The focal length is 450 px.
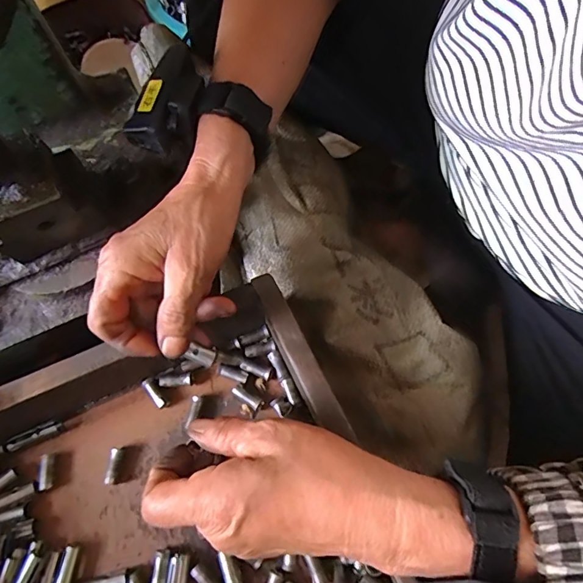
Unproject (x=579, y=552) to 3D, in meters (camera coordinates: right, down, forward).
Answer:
(0.127, 0.115, 0.198)

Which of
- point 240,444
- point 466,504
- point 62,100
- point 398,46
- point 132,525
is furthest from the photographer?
point 398,46

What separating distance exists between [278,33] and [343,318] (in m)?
0.218

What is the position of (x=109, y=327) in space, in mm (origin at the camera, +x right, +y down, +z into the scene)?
(-109, 21, 270)

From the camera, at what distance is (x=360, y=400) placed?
0.354 m

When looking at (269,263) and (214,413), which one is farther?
(269,263)

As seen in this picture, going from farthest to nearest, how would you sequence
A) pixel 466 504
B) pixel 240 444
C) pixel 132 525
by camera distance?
pixel 132 525 > pixel 240 444 > pixel 466 504

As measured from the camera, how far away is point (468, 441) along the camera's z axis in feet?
1.091

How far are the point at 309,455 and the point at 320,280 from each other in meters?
0.182

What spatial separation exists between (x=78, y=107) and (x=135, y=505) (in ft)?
1.099

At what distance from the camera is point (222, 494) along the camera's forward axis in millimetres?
213

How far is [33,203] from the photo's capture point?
0.291 m

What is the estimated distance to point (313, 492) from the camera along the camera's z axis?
21.2 centimetres

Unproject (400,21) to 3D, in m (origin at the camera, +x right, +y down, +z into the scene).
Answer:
(0.126, -0.314, 0.522)

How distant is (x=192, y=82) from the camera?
11.86 inches

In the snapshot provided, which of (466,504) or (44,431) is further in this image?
(44,431)

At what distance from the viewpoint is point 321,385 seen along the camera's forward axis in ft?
0.977

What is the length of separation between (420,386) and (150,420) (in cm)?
20.9

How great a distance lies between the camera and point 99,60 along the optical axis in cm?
68.9

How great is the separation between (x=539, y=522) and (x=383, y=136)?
48.2cm

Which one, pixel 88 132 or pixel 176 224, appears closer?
pixel 176 224

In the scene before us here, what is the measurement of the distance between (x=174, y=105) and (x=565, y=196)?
0.827ft

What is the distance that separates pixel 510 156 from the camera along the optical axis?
0.298 metres
